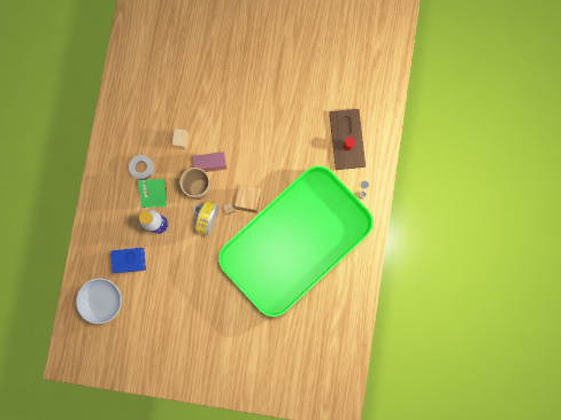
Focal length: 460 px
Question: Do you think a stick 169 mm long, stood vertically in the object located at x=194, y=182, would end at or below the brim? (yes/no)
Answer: No

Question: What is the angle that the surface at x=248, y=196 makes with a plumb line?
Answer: 90°

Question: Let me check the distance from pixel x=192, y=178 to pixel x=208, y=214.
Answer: 127 mm

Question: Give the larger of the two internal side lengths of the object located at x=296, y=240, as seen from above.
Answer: 365 mm

